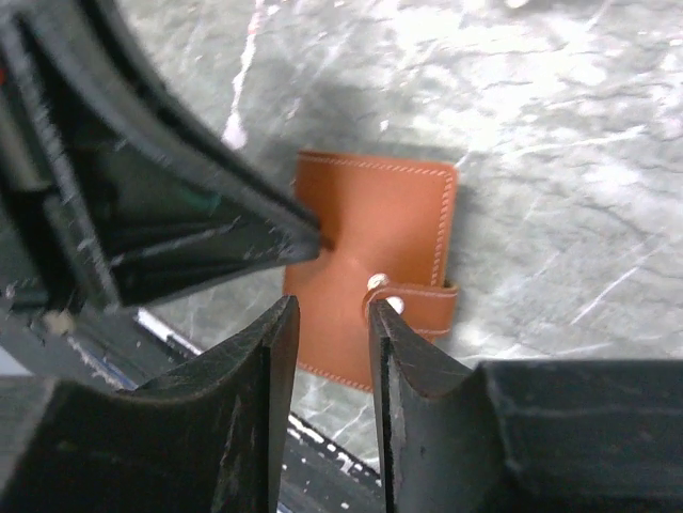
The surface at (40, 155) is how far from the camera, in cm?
11.3 centimeters
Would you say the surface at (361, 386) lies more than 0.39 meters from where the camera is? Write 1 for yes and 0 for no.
0
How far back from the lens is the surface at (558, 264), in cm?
16.5 centimeters
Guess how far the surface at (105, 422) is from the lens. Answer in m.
0.036 meters
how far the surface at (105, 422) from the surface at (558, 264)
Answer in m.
0.166 meters
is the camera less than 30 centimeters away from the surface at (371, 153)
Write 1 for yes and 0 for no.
1
